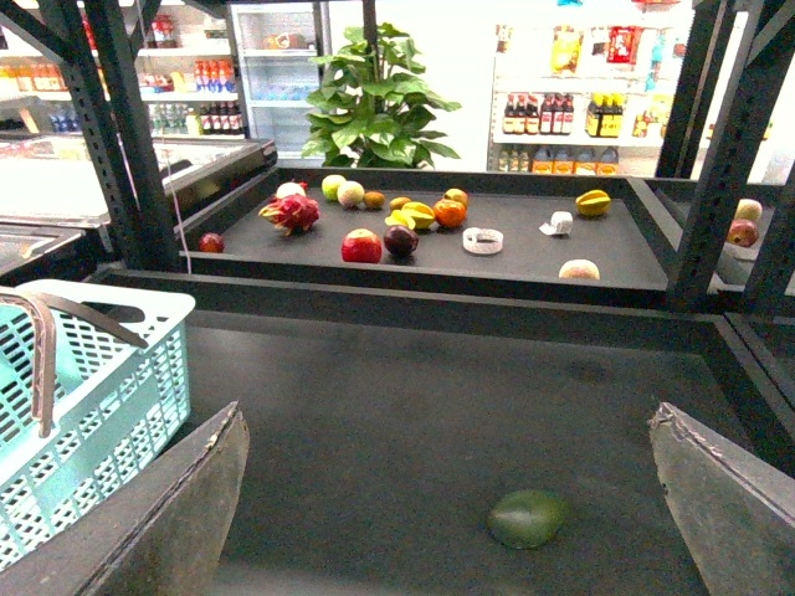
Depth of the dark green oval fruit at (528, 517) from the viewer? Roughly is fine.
Looks like 53 cm.
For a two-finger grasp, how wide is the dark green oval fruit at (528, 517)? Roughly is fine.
roughly 7 cm
